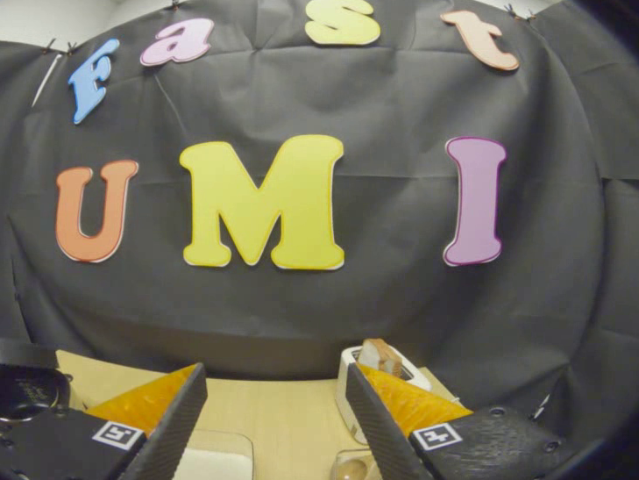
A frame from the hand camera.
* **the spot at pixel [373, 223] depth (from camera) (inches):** 23.2
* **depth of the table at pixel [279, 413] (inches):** 20.1
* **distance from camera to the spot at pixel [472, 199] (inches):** 22.5
